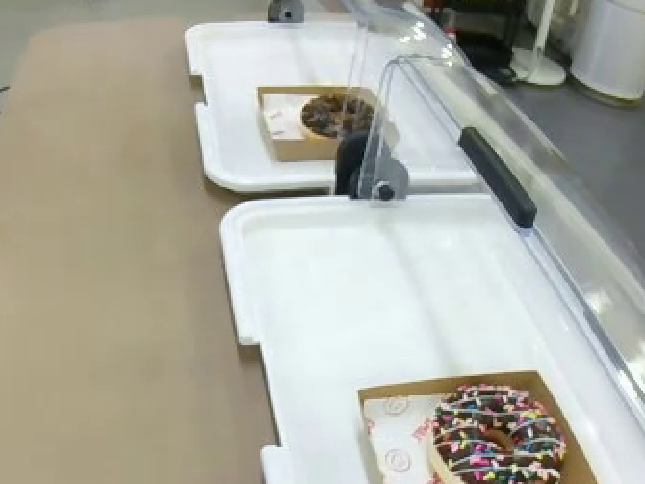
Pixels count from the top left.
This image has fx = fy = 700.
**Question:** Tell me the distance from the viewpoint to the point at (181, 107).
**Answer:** Approx. 0.85 m.

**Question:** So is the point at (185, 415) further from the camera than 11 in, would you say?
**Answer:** Yes.

